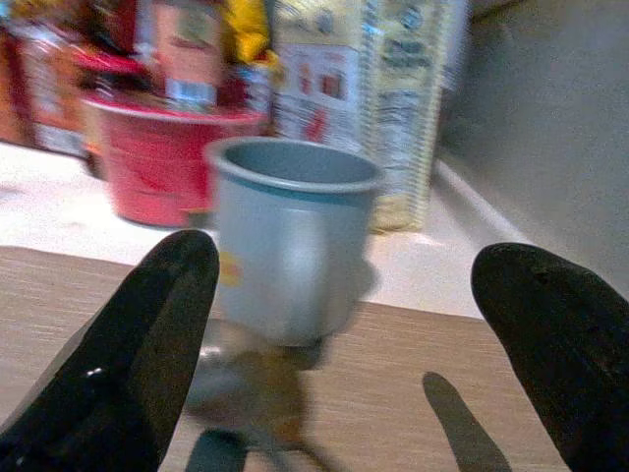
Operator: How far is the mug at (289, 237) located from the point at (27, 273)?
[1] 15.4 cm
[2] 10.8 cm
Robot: 1
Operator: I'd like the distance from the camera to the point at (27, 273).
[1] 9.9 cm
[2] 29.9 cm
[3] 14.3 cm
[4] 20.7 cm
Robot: 4
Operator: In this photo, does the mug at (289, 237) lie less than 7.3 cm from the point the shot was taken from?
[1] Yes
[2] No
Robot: 2
